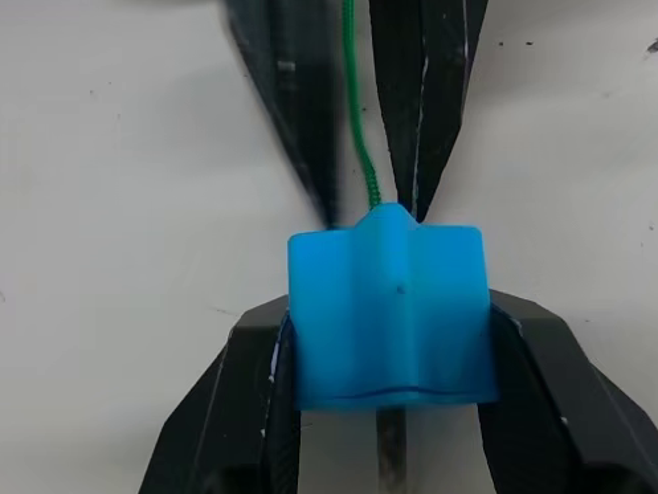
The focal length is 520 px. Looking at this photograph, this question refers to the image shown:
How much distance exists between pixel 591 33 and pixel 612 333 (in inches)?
2.58

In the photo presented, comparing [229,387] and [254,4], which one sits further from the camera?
[254,4]

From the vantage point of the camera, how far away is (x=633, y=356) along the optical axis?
3.66 inches

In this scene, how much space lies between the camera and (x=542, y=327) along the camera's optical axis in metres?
0.072

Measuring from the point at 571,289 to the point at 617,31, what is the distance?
0.197 ft

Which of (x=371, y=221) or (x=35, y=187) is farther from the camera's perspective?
(x=35, y=187)

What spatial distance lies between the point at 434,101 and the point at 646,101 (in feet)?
0.171

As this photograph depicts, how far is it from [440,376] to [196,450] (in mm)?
35

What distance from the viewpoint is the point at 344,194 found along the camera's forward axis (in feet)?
0.343

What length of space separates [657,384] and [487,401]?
39 millimetres

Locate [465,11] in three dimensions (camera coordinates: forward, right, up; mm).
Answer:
(91, 24, 41)

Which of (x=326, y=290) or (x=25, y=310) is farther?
(x=25, y=310)

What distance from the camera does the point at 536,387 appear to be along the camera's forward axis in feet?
0.211

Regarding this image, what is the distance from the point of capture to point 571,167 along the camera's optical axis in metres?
0.105

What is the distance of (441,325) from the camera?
0.077 m

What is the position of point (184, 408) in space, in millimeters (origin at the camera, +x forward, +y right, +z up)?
(66, -19, -21)

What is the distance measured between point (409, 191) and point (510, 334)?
35 millimetres

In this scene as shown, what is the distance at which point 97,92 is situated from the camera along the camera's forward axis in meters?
0.125

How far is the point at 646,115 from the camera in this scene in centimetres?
10.8

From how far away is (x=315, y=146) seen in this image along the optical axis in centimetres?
10.0

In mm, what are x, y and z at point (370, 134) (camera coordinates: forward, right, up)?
(108, 8, 23)
